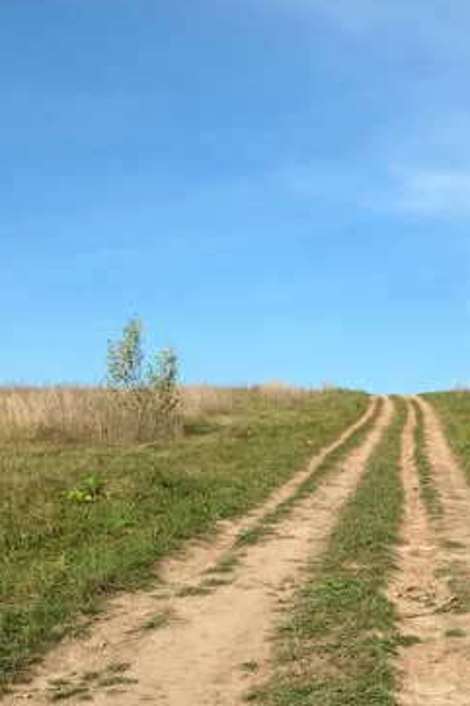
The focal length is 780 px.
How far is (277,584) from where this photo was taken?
9.16m

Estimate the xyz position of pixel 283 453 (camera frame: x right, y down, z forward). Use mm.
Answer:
(1383, 2864, 21941)

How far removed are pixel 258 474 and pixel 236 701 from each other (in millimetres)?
11971

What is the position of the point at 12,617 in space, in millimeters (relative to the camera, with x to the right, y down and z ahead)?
(-2316, 2774, 8252)

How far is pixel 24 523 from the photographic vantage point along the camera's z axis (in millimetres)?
12806

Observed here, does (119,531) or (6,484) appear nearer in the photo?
(119,531)

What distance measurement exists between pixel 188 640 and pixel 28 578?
301 cm

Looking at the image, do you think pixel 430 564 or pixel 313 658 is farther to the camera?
pixel 430 564

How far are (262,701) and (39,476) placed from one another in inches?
499

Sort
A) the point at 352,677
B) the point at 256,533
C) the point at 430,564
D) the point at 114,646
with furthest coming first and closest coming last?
the point at 256,533
the point at 430,564
the point at 114,646
the point at 352,677

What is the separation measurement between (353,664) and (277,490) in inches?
378

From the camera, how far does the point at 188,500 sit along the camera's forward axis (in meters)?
14.8

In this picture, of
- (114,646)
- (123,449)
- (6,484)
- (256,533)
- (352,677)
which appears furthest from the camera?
(123,449)

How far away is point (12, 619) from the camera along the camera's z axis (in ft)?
27.0

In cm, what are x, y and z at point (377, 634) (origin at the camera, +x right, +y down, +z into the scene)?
(133, 265, 721)

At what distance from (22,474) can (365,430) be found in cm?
1501

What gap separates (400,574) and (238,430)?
69.6 feet

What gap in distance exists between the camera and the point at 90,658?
7.24 metres

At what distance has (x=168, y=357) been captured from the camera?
30.4 m

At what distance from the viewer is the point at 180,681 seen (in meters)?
6.48

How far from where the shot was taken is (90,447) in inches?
1034

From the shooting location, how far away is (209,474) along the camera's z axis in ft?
58.7

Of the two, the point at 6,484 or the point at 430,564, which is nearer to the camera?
the point at 430,564
